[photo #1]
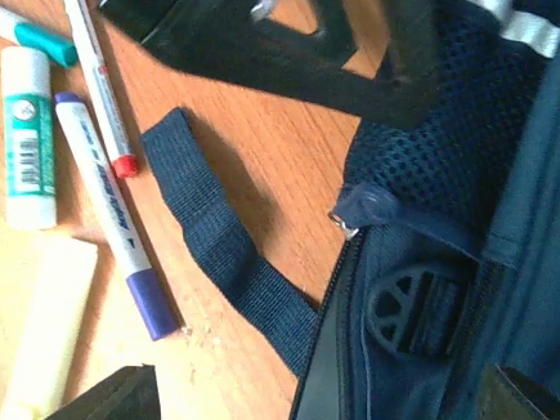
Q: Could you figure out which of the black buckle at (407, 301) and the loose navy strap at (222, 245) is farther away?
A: loose navy strap
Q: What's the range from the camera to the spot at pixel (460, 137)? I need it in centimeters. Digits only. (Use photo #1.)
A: 14.4
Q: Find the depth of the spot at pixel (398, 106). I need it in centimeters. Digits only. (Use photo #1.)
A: 13.4
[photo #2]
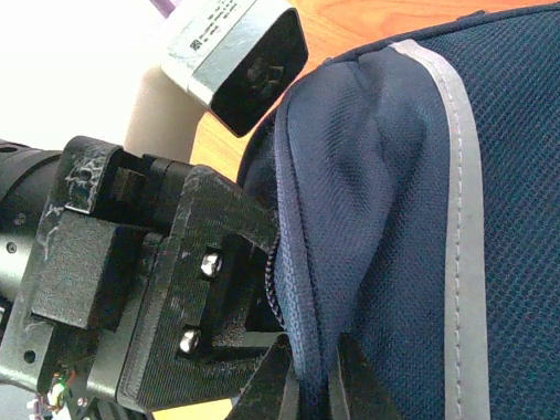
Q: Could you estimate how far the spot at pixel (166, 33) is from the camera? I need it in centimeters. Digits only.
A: 14.0
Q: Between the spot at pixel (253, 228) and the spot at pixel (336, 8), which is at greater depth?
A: spot at pixel (336, 8)
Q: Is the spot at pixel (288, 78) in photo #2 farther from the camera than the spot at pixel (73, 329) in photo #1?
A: No.
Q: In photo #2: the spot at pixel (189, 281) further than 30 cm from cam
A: No.
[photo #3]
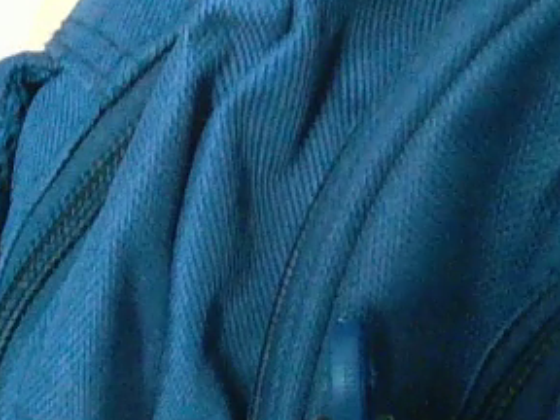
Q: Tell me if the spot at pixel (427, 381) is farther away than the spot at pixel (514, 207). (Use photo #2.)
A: No.
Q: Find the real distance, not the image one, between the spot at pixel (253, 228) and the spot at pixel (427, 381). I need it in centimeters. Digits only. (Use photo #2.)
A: 6.2
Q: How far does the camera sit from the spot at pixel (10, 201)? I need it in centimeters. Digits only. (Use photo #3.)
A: 14.2
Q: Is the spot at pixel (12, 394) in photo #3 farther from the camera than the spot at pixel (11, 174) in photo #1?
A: No.
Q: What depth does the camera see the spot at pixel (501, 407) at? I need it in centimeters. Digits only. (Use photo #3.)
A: 12.9
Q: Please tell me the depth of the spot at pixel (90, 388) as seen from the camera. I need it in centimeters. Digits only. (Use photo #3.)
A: 12.7
